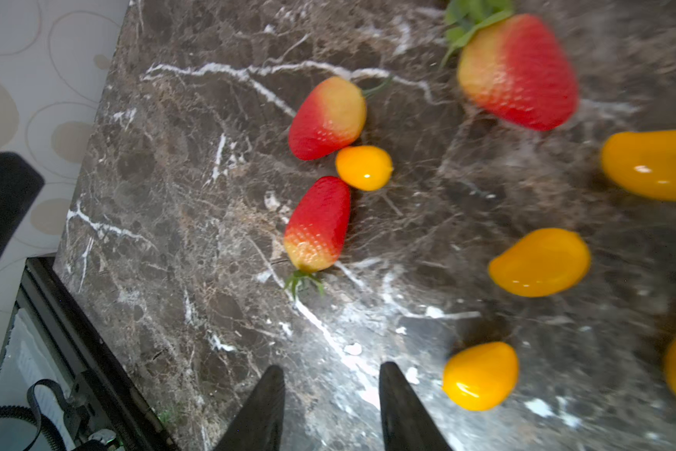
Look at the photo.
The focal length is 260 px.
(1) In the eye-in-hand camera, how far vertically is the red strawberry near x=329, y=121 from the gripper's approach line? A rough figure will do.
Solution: Up 7 cm.
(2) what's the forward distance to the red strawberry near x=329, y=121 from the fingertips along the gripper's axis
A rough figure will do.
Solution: 11 cm.
